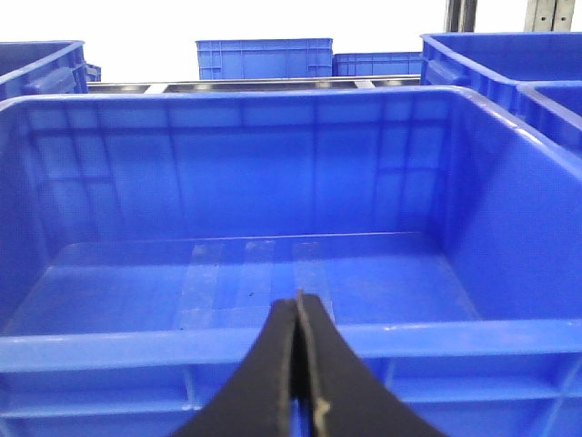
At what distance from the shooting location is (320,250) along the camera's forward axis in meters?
0.450

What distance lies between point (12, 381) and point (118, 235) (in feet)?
1.051

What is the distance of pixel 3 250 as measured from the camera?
0.368 meters

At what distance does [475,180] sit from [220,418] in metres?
0.350

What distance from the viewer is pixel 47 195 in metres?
0.431

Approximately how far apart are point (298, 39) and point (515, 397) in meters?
1.088

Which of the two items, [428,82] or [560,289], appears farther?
[428,82]

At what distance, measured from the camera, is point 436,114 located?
0.414 metres

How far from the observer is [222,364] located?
15.4 centimetres

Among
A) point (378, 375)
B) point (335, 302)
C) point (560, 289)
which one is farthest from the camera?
point (335, 302)

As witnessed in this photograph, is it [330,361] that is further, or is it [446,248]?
[446,248]

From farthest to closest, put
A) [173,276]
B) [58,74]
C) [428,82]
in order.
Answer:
[428,82], [58,74], [173,276]

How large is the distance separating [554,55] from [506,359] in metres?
0.647

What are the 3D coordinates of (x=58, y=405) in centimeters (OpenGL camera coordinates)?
(-8.4, -7.0, -16.1)

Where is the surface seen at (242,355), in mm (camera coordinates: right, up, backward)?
(-17, -47, -145)

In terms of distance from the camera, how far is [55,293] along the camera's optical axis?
0.403m

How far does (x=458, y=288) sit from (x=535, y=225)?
12.2 centimetres

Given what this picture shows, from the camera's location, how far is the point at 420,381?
161 millimetres

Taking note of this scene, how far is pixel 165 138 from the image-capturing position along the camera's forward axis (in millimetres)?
416

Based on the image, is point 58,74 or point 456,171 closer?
point 456,171

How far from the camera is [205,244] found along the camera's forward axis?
464mm

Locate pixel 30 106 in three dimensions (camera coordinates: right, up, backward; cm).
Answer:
(-23.4, 9.0, -39.8)

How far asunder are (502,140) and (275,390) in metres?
0.311
